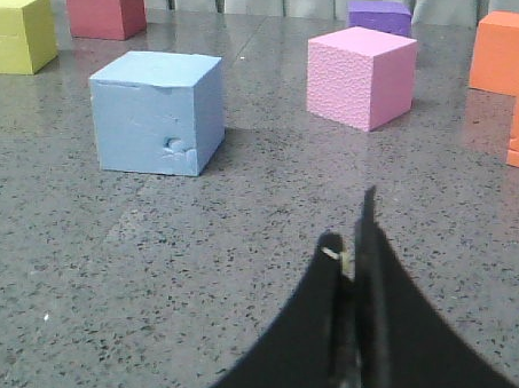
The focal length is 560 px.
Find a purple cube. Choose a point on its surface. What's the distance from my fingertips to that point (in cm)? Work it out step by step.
Where the fingertips would meet: pixel (357, 275), depth ≈ 11.7 cm
Purple cube: pixel (385, 16), depth ≈ 53.8 cm
Forward = object depth − fingertip depth = 53.8 − 11.7 = 42.1 cm
Right of the fingertips ≈ 3.8 cm
Down from the fingertips ≈ -13.1 cm
Distance = √(forward² + right² + down²) = √(42.1² + 3.8² + (-13.1)²) = 44.3 cm
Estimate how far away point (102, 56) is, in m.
0.56
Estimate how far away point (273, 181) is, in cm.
34.5
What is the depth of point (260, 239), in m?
0.29
